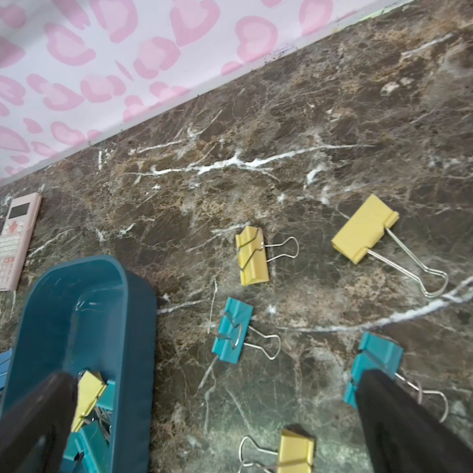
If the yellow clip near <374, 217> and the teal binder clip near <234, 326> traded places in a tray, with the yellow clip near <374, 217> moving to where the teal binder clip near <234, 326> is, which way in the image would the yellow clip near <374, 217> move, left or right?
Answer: Left.
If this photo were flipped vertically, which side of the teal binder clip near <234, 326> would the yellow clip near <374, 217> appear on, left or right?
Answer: Right.
